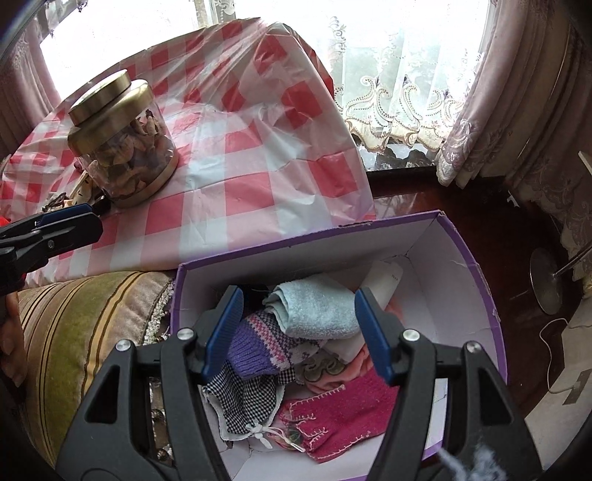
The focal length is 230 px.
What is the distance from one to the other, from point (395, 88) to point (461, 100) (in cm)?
33.4

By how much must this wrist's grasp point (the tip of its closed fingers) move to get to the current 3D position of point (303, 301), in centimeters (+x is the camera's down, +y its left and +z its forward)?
(2.9, -0.3, 7.5)

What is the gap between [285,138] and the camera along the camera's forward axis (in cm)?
28.3

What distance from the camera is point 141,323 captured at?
153 mm

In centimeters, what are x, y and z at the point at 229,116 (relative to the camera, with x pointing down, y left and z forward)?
(-20.1, 12.2, 35.4)

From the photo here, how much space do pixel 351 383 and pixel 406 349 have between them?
0.195 meters

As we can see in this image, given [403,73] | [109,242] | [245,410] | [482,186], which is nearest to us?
[245,410]

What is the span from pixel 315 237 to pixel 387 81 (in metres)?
0.810

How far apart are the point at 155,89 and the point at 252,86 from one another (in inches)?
14.73

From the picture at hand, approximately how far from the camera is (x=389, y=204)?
104.4 centimetres

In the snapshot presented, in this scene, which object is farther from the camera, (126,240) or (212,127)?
(212,127)

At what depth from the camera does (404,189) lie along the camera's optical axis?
1.075 metres

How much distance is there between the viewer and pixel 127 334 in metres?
0.134

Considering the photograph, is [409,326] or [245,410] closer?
[245,410]

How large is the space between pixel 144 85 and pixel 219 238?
221mm

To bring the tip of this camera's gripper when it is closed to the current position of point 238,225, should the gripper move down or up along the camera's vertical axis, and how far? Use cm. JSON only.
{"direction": "up", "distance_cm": 4.1}

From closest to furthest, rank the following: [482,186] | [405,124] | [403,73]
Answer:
[403,73], [405,124], [482,186]

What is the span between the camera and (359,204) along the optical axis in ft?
0.881

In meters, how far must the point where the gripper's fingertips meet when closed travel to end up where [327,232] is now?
0.102

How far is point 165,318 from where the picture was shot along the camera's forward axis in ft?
0.586

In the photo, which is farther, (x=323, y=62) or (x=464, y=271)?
(x=323, y=62)

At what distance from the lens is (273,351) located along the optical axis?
21.0 cm

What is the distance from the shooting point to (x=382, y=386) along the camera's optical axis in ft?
0.679

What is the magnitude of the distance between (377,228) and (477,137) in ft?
2.824

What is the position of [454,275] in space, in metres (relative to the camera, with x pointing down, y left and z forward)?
(0.054, -0.187, 0.225)

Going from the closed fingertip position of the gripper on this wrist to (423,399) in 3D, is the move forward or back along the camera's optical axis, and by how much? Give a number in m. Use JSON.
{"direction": "back", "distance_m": 0.084}

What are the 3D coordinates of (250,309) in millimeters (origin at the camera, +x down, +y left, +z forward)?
(94, 58, 255)
